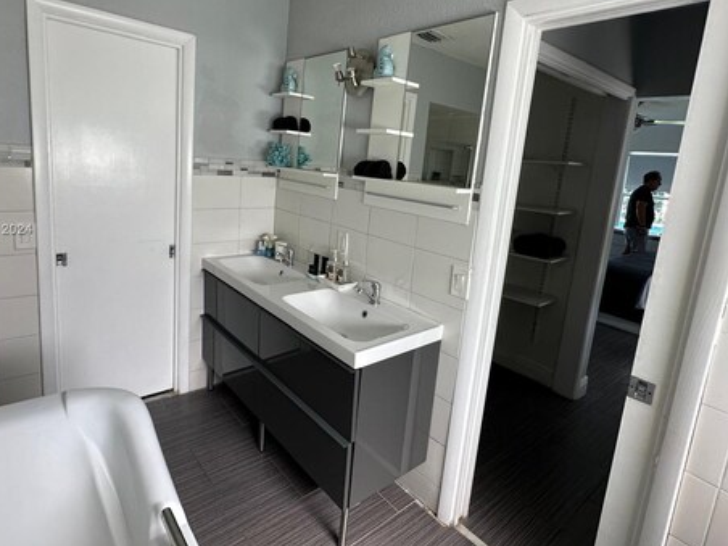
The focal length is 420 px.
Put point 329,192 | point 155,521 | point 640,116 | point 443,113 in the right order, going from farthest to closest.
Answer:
point 640,116, point 329,192, point 443,113, point 155,521

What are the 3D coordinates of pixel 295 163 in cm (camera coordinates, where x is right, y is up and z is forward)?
(-43, 68, 251)

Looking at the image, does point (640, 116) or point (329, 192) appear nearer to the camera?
point (329, 192)

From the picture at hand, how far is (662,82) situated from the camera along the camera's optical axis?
257 centimetres

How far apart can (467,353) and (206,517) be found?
1.29m

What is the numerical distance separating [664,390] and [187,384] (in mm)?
2412

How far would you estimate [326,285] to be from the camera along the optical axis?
7.18 feet

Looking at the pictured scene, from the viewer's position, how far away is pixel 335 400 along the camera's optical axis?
166 centimetres

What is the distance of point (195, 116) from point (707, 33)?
2.19 metres

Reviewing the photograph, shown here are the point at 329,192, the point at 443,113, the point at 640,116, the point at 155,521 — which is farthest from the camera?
the point at 640,116

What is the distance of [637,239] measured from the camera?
4.92m

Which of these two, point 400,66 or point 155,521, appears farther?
point 400,66

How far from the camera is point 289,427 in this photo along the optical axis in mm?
1942

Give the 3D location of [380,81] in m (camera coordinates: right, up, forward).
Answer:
(0.07, 0.90, 1.89)

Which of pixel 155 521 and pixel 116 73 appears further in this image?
pixel 116 73

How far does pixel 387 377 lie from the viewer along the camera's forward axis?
1677mm

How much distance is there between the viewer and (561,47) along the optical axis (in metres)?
1.97

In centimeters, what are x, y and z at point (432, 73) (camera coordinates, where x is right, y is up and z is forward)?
(29, 85, 173)

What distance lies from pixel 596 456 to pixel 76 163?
3.12m

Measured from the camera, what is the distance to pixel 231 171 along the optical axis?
97.0 inches

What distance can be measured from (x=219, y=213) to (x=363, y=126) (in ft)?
3.36

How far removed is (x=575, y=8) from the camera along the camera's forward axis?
1283 millimetres

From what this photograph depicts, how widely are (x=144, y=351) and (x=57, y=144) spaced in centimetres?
123
